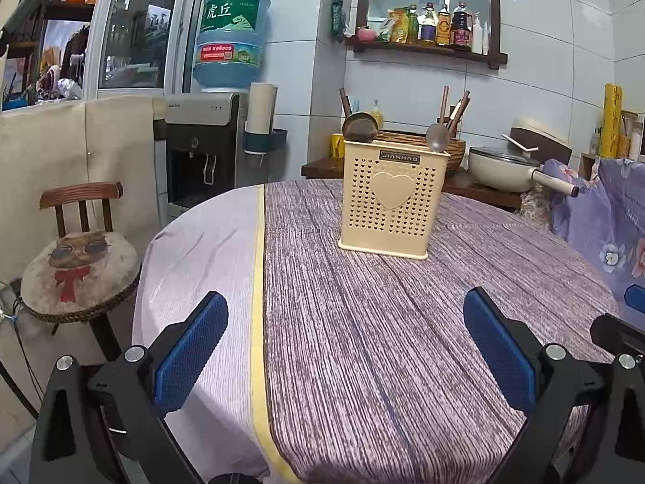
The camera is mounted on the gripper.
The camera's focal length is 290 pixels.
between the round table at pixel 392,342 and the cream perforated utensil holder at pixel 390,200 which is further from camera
The cream perforated utensil holder.
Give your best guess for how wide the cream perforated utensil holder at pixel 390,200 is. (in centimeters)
About 12.8 centimeters.
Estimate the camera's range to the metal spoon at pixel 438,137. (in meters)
About 0.394 meters.
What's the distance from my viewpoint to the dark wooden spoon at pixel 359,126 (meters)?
About 0.364 meters.
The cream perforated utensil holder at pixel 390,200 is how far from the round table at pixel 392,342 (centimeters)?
About 19.6 centimeters.
